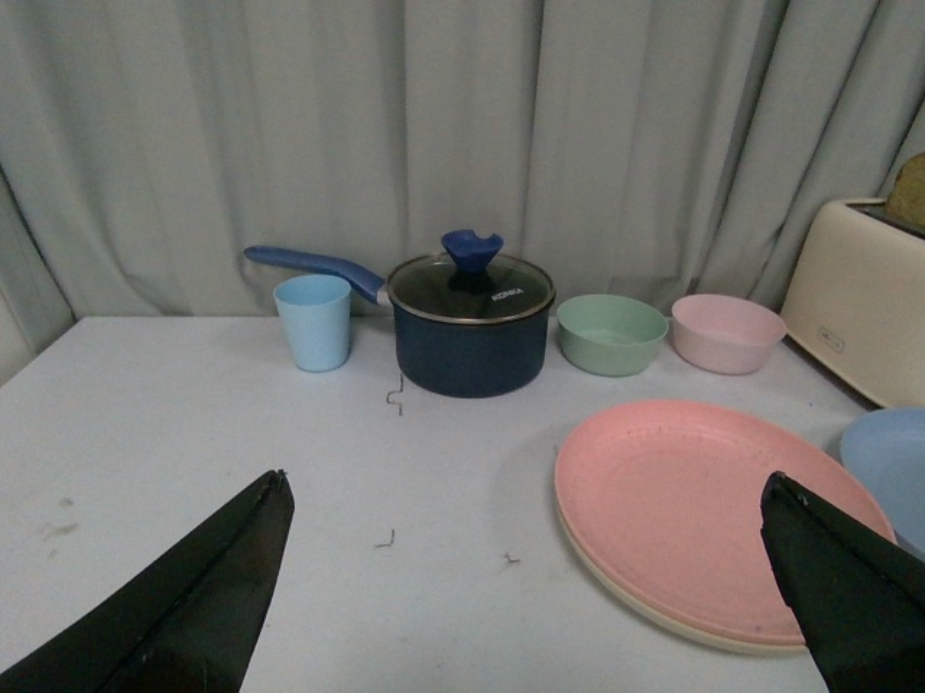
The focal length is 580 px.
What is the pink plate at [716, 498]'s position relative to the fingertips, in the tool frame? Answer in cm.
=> 18.5 centimetres right / 24.6 centimetres down / 24.8 centimetres forward.
